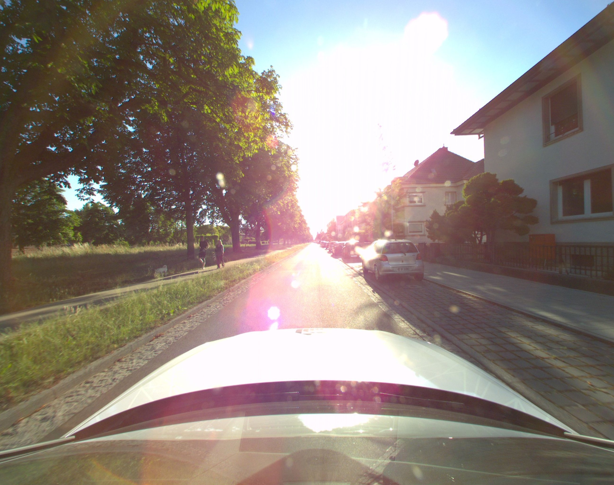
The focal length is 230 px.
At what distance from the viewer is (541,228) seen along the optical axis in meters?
9.67

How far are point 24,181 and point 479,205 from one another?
1586 centimetres

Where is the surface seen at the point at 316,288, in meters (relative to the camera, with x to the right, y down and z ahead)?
(0.16, 1.48, 7.33)

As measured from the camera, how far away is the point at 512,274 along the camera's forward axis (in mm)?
7663

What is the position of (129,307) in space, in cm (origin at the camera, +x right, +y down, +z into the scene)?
(-382, 137, 483)

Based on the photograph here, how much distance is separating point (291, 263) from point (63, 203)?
11.3 meters

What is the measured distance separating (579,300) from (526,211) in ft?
22.3

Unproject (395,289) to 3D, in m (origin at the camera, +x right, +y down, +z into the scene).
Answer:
(2.56, 1.44, 6.94)

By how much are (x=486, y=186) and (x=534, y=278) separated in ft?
14.1

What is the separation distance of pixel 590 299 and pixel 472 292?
6.68 ft

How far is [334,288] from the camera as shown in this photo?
287 inches

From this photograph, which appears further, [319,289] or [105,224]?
[105,224]

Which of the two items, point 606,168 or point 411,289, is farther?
point 606,168

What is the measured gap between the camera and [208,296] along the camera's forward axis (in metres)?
6.24

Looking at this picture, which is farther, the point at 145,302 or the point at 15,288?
the point at 15,288

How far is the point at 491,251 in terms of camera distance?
10.1 m

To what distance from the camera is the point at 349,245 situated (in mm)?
19330

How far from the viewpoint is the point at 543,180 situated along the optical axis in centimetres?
953

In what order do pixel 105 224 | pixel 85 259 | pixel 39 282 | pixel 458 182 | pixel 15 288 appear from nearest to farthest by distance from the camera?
pixel 15 288 < pixel 39 282 < pixel 85 259 < pixel 458 182 < pixel 105 224

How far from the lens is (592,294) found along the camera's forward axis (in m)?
5.19

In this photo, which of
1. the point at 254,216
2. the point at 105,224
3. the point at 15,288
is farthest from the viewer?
the point at 105,224

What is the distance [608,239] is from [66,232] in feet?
150

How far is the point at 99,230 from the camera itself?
3472cm
